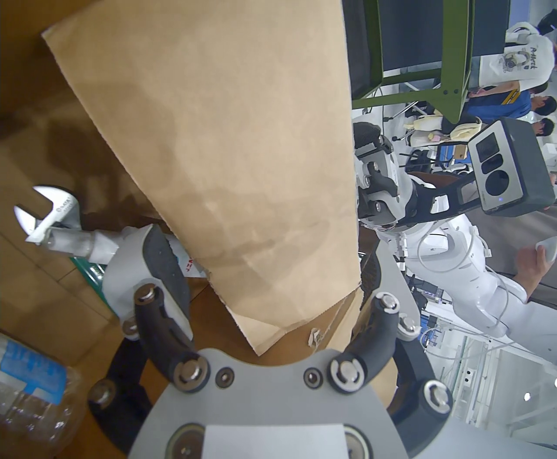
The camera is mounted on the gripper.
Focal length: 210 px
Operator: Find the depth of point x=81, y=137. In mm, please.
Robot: 147mm.
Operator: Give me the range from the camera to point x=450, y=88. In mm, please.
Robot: 516mm.
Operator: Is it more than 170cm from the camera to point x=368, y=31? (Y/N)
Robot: N.
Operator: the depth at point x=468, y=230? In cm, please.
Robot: 27.0cm.
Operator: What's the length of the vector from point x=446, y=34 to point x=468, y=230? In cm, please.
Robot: 53.4cm.
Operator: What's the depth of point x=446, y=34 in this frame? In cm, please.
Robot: 44.6cm.
